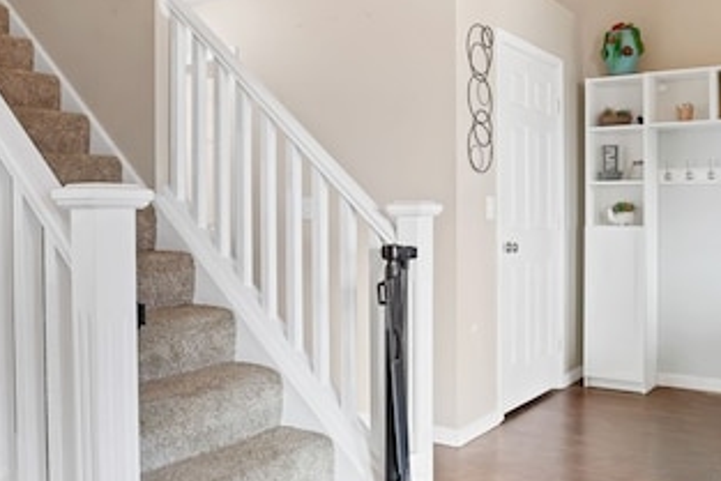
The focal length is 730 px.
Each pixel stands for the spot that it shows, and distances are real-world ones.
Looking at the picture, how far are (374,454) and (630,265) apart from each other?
2.78 meters

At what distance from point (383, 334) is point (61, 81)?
2.26m

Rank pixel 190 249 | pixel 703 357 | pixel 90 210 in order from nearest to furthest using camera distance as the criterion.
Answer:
pixel 90 210 → pixel 190 249 → pixel 703 357

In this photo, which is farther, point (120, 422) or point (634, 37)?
point (634, 37)

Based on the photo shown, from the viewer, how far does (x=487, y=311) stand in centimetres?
408

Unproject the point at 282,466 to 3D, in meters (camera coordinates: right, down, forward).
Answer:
(-0.24, 0.73, 2.43)

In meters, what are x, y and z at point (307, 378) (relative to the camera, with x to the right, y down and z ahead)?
(-0.18, 0.50, 2.70)

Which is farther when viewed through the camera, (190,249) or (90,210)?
(190,249)

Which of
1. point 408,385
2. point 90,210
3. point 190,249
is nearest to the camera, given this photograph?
point 90,210

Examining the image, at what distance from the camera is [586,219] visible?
16.0 ft

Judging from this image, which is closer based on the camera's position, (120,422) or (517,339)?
(120,422)

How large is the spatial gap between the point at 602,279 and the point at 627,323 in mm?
340

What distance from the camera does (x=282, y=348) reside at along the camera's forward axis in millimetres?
2758

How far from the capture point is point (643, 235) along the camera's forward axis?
4.62m

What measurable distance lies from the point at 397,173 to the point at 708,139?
219 centimetres

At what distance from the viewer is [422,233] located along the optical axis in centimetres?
254

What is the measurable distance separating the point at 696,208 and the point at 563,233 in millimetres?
918

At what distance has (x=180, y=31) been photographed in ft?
10.8

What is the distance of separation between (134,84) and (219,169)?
685mm

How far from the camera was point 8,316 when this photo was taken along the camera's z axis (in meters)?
1.89

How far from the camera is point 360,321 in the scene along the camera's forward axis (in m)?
4.27

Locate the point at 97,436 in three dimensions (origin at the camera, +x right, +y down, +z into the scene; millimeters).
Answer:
(-536, 408, 1627)

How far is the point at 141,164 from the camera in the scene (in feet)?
11.2
